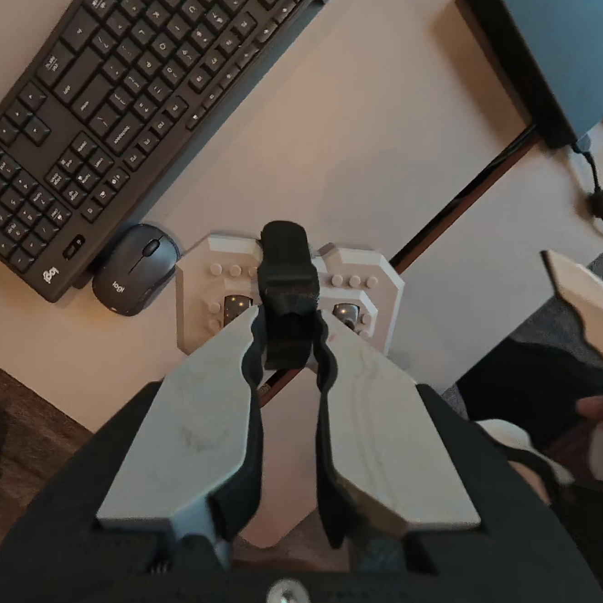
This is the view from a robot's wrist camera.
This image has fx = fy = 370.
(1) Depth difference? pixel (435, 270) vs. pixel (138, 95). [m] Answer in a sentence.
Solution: The gap is 0.092 meters.
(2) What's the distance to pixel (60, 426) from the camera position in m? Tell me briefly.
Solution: Approximately 1.146 meters.
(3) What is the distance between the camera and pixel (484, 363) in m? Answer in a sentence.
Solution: Pixel (484, 363) sits about 0.667 meters away.
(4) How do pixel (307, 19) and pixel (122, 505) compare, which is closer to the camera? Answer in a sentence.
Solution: It's pixel (122, 505).
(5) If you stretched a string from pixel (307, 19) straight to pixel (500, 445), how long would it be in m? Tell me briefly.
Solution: About 0.400 meters, straight-line.
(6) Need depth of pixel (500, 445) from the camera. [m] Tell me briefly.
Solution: Maybe 0.215 meters.
